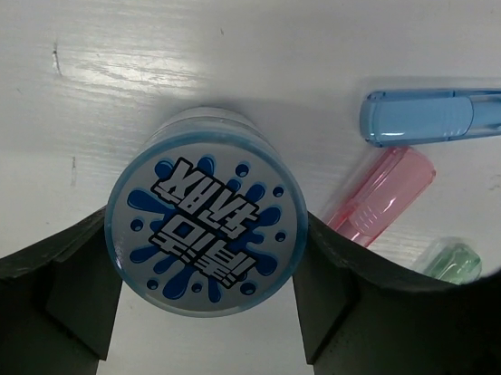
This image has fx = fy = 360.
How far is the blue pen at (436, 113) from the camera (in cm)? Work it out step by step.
Real size ≈ 2.5 cm
Edges: (435, 89), (438, 141)
Size in pixels = √((438 - 435)² + (141 - 89)²) = 52 px
Distance from the camera = focal length × real size / size in pixels = 360 × 2.5 / 52 = 17.3 cm
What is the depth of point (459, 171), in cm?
18.8
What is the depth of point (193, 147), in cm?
10.1
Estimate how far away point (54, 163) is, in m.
0.18
